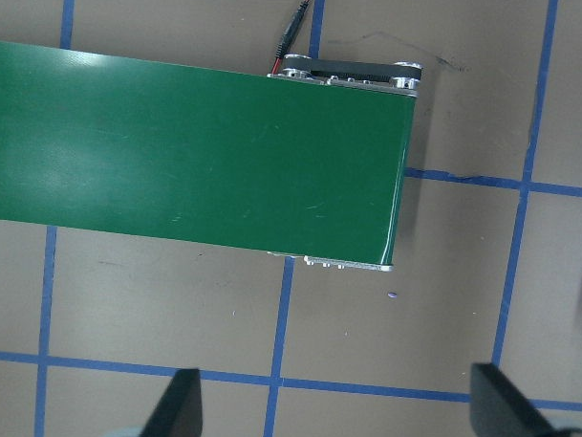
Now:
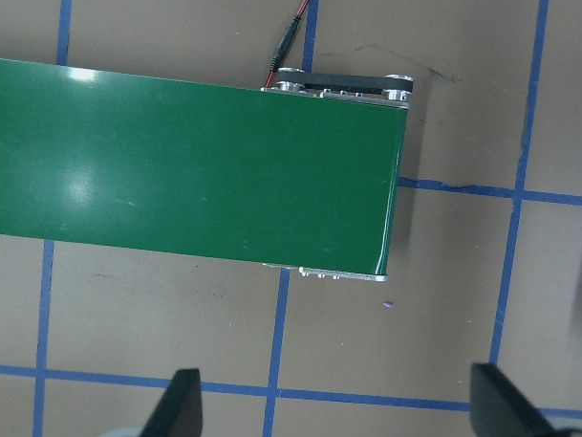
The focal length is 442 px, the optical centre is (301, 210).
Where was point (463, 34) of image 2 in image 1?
[473, 23]
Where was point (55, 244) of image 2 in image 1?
[58, 230]
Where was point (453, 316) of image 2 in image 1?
[457, 307]
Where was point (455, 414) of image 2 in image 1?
[457, 405]
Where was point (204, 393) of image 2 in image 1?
[206, 383]
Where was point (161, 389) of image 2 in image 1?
[164, 377]
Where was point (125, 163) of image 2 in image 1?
[129, 149]
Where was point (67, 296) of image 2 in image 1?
[70, 283]
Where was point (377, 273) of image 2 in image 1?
[382, 262]
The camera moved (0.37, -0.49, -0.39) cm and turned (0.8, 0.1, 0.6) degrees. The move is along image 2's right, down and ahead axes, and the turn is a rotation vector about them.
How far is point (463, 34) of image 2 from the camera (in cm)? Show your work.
In image 1: (473, 23)
Lens distortion: small
Without the rotation = (473, 23) rotated by (-0.8, -0.1, -0.6) degrees = (469, 29)
Shift in x = 469 − 463 = 6 px, too small to triangulate
Depth ≈ 45.4 cm
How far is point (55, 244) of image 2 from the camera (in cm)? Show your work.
In image 1: (58, 230)
Lens distortion: small
Without the rotation = (58, 230) rotated by (-0.8, -0.1, -0.6) degrees = (57, 239)
Shift in y = 239 − 244 = -5 px, too small to triangulate
Depth ≈ 45.5 cm
